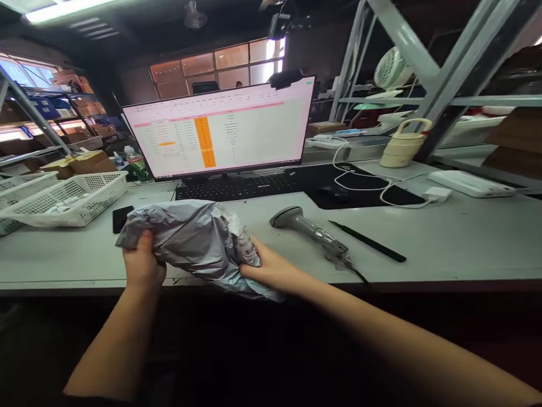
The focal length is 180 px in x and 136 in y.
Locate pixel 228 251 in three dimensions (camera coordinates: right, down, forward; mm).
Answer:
(-67, 106, 293)

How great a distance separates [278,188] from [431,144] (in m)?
0.635

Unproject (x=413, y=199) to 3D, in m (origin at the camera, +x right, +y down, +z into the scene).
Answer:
(0.361, -0.017, 0.665)

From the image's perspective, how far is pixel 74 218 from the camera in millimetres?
398

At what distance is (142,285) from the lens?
8.38 inches

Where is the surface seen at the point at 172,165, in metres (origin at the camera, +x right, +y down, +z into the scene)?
(-0.337, -0.183, 0.566)

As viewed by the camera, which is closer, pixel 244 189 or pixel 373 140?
pixel 244 189

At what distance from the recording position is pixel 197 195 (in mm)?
600

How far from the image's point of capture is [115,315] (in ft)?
0.652

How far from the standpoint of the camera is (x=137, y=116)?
1.390ft

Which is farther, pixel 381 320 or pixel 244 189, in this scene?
pixel 244 189

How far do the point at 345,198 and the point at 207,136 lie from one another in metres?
0.486

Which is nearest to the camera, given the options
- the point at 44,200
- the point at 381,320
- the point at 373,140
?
the point at 381,320

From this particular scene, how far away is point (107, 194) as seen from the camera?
0.532m

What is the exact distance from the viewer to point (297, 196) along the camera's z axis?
25.37 inches

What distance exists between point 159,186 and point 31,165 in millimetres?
1151

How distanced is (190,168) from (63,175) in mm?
715

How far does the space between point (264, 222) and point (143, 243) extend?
1.145 feet

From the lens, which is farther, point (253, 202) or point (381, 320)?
point (253, 202)

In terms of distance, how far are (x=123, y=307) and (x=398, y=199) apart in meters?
0.729

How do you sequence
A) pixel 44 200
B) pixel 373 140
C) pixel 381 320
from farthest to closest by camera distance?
1. pixel 373 140
2. pixel 44 200
3. pixel 381 320

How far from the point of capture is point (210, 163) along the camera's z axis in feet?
1.994

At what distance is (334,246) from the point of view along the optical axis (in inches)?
15.90
